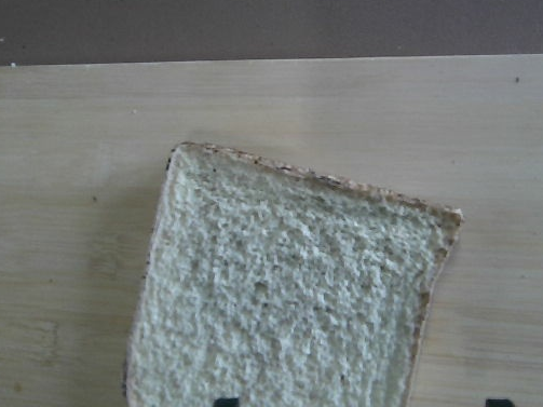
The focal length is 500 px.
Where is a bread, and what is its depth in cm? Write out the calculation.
Location: (286, 294)
Edges: (148, 269), (419, 340)
Apparent size = sqrt((419 - 148)^2 + (340 - 269)^2) = 280 px
Real size ≈ 10.8 cm
Depth = focal length * real size / apparent size = 500 * 10.8 / 280 = 19.3 cm
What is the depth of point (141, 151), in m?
0.208
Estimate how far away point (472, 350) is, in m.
0.179
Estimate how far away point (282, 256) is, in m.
0.191
